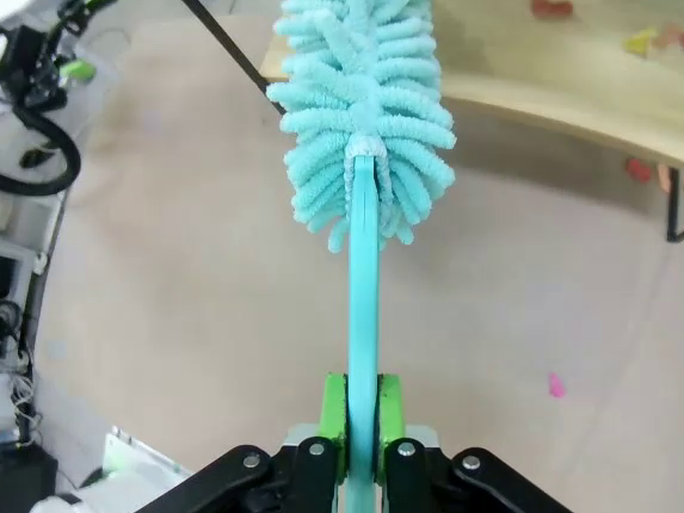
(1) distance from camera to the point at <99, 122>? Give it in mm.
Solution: about 589 millimeters
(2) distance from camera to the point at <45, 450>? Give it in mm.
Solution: about 1601 millimeters
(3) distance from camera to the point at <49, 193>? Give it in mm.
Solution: about 464 millimeters
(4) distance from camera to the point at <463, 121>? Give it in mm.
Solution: about 442 millimeters
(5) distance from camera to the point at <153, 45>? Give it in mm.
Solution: about 588 millimeters
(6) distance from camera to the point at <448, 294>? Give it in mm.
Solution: about 417 millimeters
